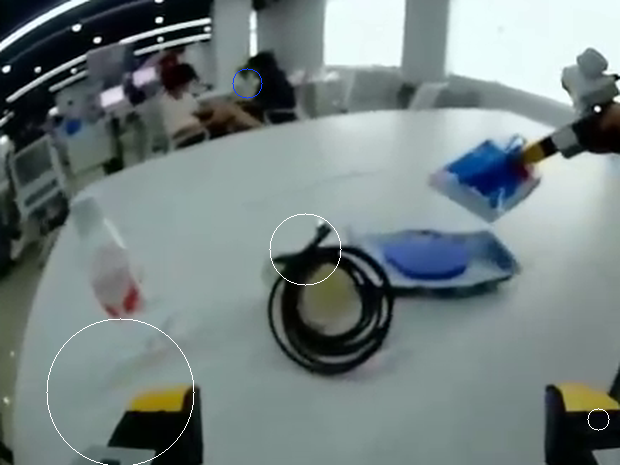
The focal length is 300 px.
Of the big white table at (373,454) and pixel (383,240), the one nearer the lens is the big white table at (373,454).
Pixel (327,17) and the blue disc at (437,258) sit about 466.2 cm from each other.
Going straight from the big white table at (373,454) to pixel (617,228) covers 66.6 cm.
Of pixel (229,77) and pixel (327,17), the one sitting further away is pixel (229,77).
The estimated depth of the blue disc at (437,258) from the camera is 34.5 cm.
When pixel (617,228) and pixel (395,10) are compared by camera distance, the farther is pixel (395,10).
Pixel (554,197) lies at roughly 50.6 cm from the camera.
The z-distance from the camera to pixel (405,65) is 277.1 cm.
